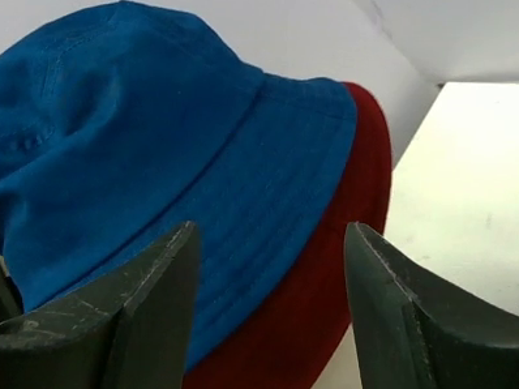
Query: If I nudge the dark red hat at (314, 306) closer to the blue hat at (120, 137), which way does it travel in the photo, left or right?
Result: left
Query: To get farther from the blue hat at (120, 137), which way should the gripper slide sideways in the camera's view, right or left?
Result: right
